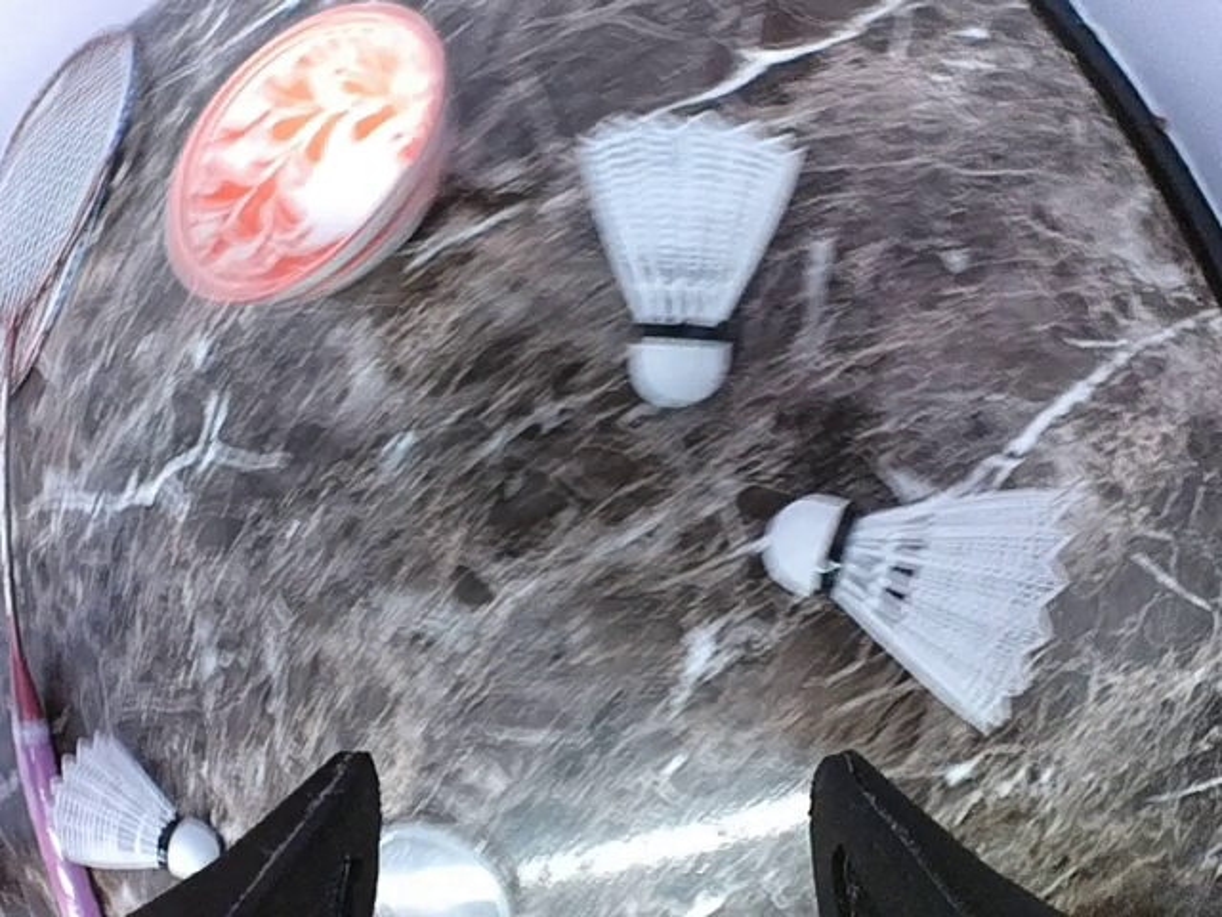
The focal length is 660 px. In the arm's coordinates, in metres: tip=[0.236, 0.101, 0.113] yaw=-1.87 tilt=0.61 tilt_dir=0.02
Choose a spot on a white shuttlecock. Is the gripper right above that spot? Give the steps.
White shuttlecock: at (690, 191)
Spot straight below the gripper: (669, 669)
Gap right in the picture ≈ 0.014 m
Gap up in the picture ≈ 0.131 m
Picture right, in the arm's axes = (cos(yaw), sin(yaw)) = (cos(-1.87), sin(-1.87)) = (-0.295, -0.956)
Picture up, in the arm's axes = (-sin(yaw), cos(yaw)) = (0.956, -0.295)
Move = gap right × picture right + gap up × picture up = 0.014 × (-0.295, -0.956) + 0.131 × (0.956, -0.295) = (0.121, -0.052) m
Goal = tip + move = (0.236, 0.101) + (0.121, -0.052) = (0.357, 0.049) m
Distance to move = √(0.121² + (-0.052)²) = 0.132 m
Lined up (within 0.02 m)? 0.132 ≥ 0.02, so no
